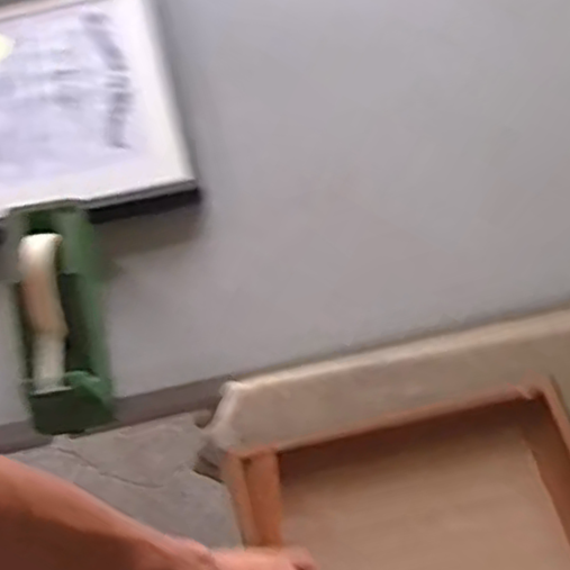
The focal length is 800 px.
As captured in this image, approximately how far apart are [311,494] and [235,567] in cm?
13.1

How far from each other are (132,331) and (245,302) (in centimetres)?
12.2

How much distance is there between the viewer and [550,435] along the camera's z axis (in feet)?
2.307

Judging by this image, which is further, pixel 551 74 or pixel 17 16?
pixel 17 16

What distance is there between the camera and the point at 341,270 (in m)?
0.882

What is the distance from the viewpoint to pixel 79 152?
35.00 inches

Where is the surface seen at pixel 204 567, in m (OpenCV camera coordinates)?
(-0.053, 0.186, 0.517)

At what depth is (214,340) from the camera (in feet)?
2.665

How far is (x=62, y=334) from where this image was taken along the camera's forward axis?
70.9 cm

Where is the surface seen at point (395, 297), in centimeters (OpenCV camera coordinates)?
(12.0, 1.4, 89.6)

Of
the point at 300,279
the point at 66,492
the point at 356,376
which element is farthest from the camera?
the point at 300,279

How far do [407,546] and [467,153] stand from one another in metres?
0.435

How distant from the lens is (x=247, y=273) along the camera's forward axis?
2.780 feet

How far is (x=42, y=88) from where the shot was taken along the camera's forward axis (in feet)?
3.072

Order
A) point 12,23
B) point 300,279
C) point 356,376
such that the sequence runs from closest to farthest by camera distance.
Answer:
1. point 356,376
2. point 300,279
3. point 12,23

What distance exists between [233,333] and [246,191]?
167 mm

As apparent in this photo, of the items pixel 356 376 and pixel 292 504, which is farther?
pixel 356 376

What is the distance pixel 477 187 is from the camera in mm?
897

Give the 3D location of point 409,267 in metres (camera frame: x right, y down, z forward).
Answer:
(0.136, -0.019, 0.897)

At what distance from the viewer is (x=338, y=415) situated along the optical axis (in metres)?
0.732

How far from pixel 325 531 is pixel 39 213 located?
39.1 cm

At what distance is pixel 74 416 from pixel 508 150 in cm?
53.6

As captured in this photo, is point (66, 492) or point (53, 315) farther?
point (53, 315)
